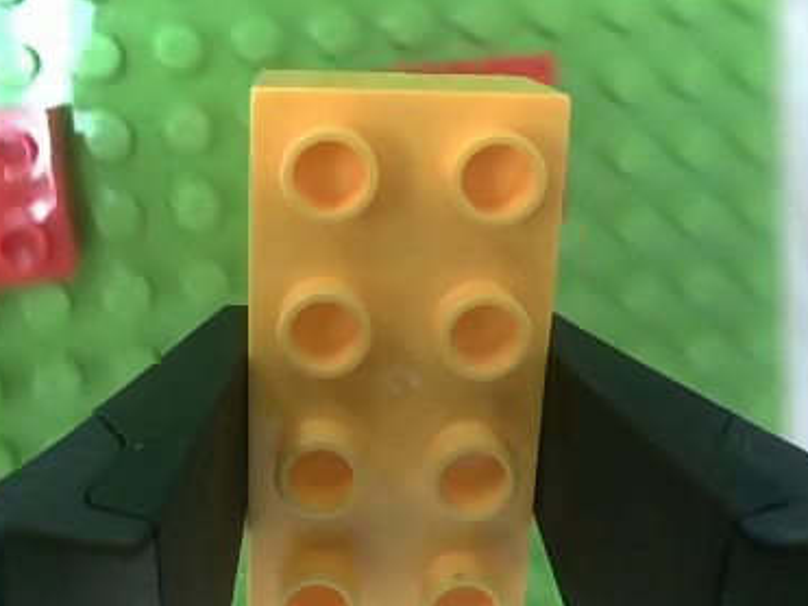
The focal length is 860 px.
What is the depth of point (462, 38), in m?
0.185
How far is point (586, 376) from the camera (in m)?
0.083
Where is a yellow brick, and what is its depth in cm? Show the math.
Position in the image: (404, 188)
Opposite edges: (252, 356), (544, 361)
Size in the image = sqrt((544 - 252)**2 + (361 - 356)**2) = 292 px
Actual size ~ 3.1 cm
Depth = focal length * actual size / size in the image = 860 * 3.1 / 292 = 9.1 cm
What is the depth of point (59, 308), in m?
0.179
